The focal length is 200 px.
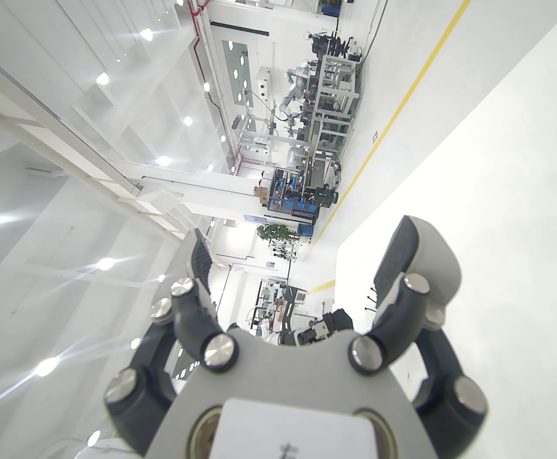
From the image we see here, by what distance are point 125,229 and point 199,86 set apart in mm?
4297

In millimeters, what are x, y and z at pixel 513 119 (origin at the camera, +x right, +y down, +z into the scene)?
(268, -117, 238)

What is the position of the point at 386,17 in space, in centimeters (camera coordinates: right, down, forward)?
(131.7, -285.5, 279.5)

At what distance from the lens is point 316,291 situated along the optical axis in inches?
158.11

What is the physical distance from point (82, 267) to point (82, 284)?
34.8cm

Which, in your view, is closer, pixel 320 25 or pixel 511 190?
pixel 511 190

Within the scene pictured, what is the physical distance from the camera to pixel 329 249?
380.4 cm

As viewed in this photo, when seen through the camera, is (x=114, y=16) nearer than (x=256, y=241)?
Yes

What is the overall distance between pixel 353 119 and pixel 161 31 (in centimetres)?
453.2

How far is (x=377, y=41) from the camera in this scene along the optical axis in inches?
119.80

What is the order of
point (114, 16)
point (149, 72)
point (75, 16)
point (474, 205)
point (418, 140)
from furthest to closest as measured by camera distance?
point (149, 72), point (114, 16), point (75, 16), point (418, 140), point (474, 205)

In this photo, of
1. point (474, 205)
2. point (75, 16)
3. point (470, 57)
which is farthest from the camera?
point (75, 16)

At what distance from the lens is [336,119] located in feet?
12.583

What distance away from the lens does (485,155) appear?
266 millimetres

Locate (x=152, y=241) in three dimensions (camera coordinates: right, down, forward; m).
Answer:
(-3.938, 0.735, 5.348)

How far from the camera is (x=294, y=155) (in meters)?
4.409

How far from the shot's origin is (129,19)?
3.467 meters

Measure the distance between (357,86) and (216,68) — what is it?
4435mm

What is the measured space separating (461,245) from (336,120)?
399.4 centimetres

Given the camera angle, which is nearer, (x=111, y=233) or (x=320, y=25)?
(x=111, y=233)

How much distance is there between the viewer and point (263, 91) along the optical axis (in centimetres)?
602.1

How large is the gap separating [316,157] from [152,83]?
146.01 inches

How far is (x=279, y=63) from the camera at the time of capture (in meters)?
5.691
